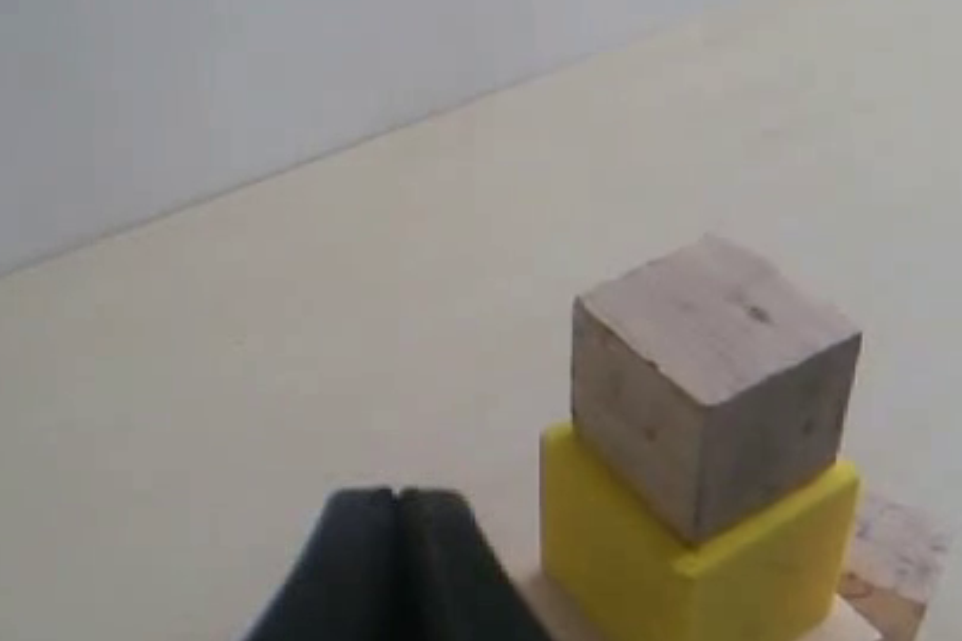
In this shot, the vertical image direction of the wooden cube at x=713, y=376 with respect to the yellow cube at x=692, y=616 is up.
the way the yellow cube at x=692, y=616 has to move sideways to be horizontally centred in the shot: left.
